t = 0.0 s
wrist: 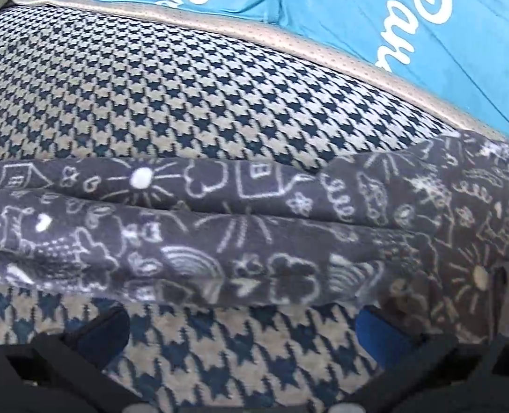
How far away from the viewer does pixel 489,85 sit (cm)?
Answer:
Around 31.2 centimeters
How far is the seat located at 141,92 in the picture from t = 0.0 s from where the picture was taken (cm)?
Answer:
Around 29.9 centimeters
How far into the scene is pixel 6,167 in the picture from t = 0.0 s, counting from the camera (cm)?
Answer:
Around 22.0 centimeters
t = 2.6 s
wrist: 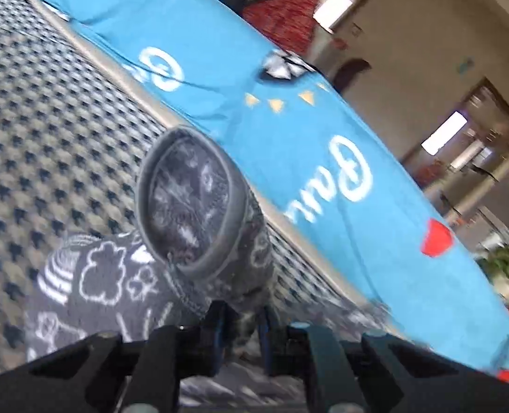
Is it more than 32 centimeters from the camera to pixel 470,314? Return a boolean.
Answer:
True
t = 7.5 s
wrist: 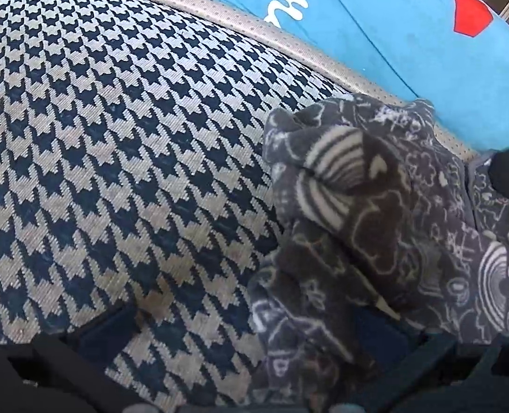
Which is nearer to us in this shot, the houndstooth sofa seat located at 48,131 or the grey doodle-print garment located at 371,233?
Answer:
The grey doodle-print garment
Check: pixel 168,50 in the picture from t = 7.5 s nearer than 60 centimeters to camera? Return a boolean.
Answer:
True
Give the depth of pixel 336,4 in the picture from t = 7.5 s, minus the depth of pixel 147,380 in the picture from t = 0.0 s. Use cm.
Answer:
16.9 centimeters
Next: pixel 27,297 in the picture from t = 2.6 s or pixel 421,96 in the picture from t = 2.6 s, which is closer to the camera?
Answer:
Pixel 27,297 in the picture from t = 2.6 s
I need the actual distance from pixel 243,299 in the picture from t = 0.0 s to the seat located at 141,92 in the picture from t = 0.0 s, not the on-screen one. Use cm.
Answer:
Around 22.4 centimeters
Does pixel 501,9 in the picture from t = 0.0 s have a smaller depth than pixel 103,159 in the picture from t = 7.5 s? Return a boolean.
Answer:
False
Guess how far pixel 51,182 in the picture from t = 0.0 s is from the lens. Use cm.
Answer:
Around 22.3 centimeters
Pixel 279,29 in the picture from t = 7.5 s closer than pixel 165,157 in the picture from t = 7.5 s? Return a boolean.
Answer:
False
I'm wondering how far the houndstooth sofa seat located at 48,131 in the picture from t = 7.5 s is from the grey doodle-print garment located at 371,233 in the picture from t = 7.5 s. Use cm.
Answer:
Around 19.3 centimeters
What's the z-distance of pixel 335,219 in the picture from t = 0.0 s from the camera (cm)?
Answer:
Around 21.4 centimeters
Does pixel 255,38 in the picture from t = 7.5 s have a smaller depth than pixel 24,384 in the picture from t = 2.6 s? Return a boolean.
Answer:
False
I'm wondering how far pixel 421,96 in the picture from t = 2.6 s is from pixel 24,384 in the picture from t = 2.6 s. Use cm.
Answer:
Around 456.3 centimeters
